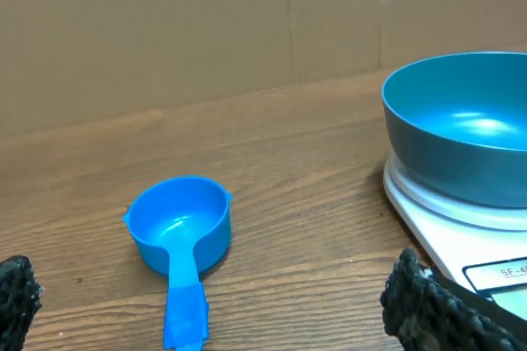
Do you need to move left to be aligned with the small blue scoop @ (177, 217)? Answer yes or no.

Yes.

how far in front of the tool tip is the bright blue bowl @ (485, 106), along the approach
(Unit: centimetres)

26 centimetres.

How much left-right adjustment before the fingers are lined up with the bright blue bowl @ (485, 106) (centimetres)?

Right: 25 centimetres.

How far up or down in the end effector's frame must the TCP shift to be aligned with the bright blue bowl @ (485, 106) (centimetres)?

Down: 5 centimetres.

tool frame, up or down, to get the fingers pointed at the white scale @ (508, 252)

Down.

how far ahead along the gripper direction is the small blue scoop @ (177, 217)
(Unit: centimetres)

22 centimetres.

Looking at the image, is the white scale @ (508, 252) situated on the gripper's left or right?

Right.

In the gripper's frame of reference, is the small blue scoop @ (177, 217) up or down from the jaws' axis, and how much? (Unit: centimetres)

Down: 15 centimetres.

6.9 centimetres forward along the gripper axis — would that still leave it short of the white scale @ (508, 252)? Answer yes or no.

Yes.

